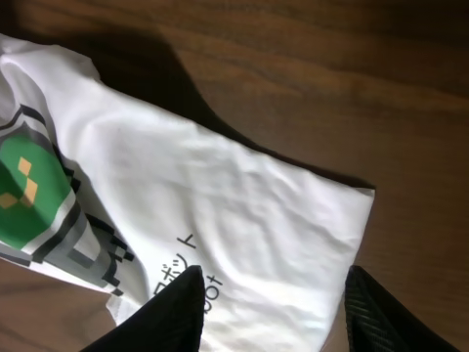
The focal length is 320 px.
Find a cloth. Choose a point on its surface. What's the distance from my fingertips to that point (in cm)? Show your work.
Where the fingertips would meet: pixel (273, 291), depth: about 9.5 cm
Cloth: pixel (117, 196), depth: about 23.2 cm
Forward = object depth - fingertip depth = 23.2 - 9.5 = 13.7 cm
Right of the fingertips: about -11.5 cm
Down from the fingertips: about -1.9 cm
Total distance = sqrt(forward^2 + right^2 + down^2) = sqrt(13.7^2 + (-11.5)^2 + (-1.9)^2) = 18.0 cm
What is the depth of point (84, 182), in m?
0.23
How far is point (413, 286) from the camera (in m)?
0.24
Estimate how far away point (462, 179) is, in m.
0.22
